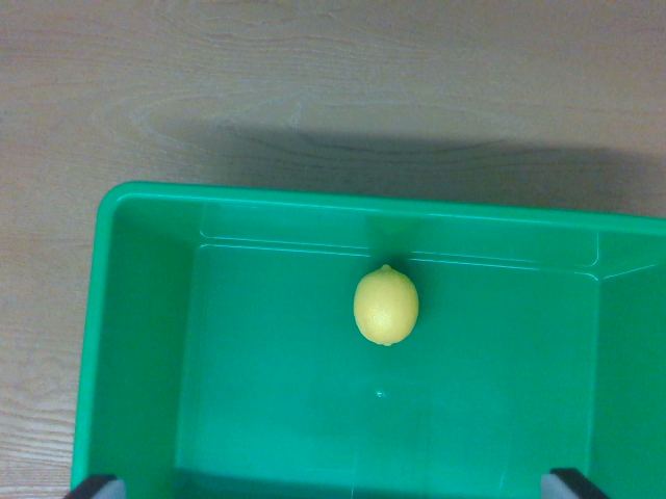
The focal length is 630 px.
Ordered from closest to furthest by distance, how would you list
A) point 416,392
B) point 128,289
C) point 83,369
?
point 83,369 < point 128,289 < point 416,392

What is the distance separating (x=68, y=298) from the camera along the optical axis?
56.7cm

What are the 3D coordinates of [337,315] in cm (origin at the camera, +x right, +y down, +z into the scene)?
(0.0, 5.1, 54.6)

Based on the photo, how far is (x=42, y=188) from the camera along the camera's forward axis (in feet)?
1.88

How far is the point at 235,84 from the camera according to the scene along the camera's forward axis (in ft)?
1.85

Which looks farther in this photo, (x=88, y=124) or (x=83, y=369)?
(x=88, y=124)

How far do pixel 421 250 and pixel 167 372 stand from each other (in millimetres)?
234

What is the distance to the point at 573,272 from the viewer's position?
535mm

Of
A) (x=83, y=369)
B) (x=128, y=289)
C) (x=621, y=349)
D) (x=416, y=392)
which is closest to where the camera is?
(x=83, y=369)

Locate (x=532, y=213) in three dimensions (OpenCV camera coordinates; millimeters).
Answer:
(127, -28, 415)

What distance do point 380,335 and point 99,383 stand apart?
206 mm

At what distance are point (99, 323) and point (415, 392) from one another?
261 mm

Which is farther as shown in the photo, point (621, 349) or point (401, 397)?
point (401, 397)

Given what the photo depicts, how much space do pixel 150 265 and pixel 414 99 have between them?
26.2 cm

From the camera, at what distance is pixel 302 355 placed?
21.50 inches

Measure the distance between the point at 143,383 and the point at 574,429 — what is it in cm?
35.0

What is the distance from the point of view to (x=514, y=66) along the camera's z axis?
547mm

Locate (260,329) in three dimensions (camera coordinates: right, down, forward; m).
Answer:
(-0.067, 0.063, 0.549)

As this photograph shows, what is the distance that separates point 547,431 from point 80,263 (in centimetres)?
42.7

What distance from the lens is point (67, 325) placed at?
0.57 m

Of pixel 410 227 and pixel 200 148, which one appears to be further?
pixel 200 148

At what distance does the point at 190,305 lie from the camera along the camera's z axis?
0.55 meters

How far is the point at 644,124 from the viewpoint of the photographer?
0.54 m
